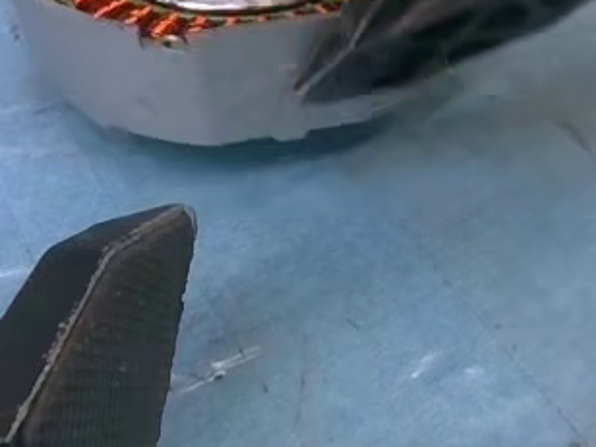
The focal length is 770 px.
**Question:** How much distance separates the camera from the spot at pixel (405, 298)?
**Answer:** 12.2 cm

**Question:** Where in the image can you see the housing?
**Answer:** (140, 82)

